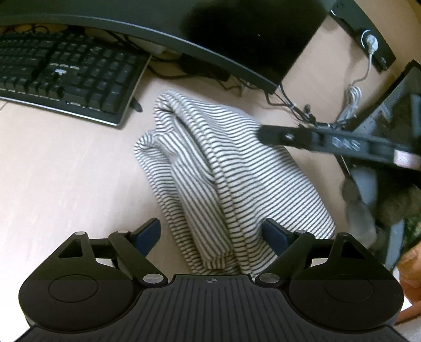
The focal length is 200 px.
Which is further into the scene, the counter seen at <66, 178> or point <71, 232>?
the counter seen at <66, 178>

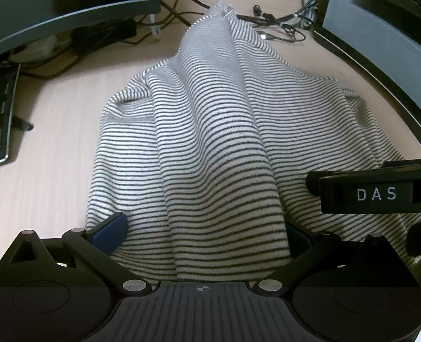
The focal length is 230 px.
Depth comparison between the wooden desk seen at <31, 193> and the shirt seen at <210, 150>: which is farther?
the wooden desk

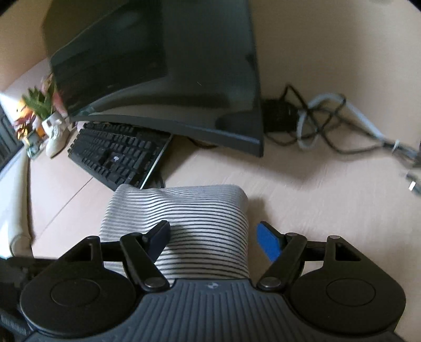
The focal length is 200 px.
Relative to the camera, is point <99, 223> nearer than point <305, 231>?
no

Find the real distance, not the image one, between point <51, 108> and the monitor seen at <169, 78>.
approximately 1067 millimetres

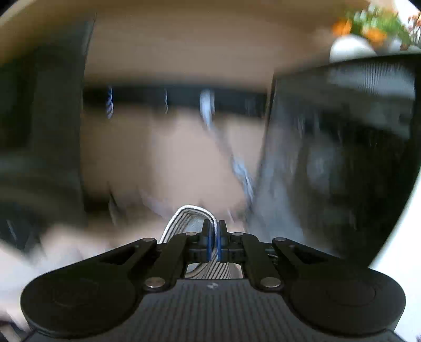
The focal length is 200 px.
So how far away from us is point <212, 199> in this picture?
approximately 545 millimetres

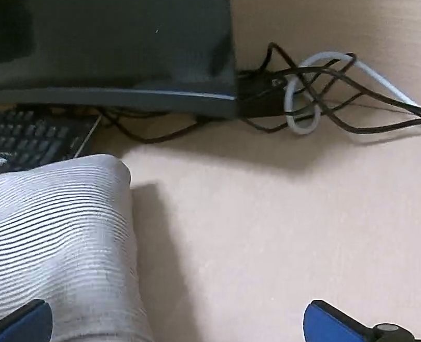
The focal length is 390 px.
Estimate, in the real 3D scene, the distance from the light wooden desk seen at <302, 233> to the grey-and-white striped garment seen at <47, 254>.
approximately 188 millimetres

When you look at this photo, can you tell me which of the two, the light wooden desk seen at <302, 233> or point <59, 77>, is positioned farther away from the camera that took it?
point <59, 77>

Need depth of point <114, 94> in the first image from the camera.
approximately 193 millimetres

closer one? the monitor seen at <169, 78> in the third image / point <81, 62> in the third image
the monitor seen at <169, 78> in the third image

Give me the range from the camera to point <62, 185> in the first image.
approximately 145 millimetres

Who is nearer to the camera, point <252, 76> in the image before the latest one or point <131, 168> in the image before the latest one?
point <252, 76> in the image before the latest one

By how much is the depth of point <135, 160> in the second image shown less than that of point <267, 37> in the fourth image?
216 millimetres

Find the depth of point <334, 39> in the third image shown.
approximately 202 millimetres

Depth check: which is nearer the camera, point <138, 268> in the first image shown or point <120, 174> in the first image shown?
point <138, 268> in the first image shown

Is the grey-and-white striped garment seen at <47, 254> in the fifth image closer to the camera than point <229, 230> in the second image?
no

